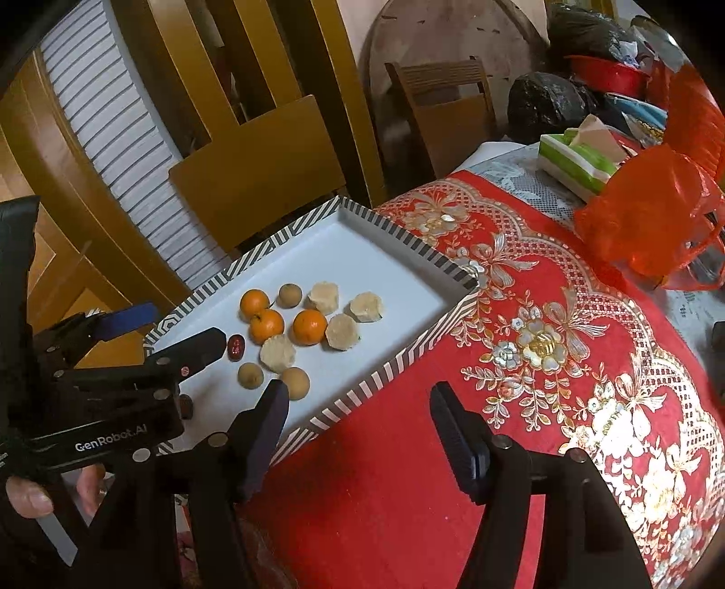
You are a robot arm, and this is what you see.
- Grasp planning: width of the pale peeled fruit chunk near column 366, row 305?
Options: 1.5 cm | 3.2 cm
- 3.2 cm
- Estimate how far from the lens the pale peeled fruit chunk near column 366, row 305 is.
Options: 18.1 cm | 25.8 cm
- 25.8 cm
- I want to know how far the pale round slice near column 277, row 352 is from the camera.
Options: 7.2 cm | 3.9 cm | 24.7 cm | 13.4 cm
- 24.7 cm
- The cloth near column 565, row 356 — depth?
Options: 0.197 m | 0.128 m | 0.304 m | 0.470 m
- 0.197 m
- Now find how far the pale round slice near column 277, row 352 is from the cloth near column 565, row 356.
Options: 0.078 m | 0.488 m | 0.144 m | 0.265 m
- 0.265 m
